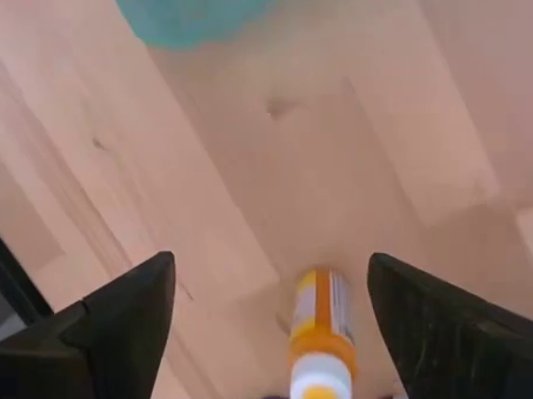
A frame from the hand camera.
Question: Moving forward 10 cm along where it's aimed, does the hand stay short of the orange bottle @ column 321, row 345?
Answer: no

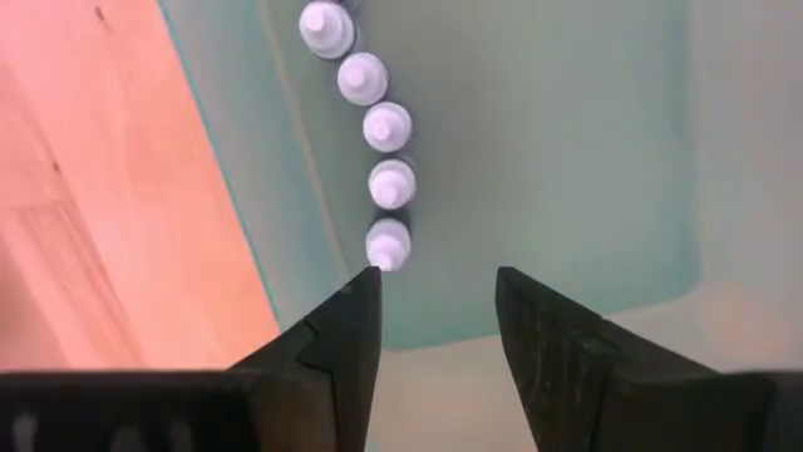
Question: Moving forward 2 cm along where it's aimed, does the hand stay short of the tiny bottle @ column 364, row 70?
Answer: yes

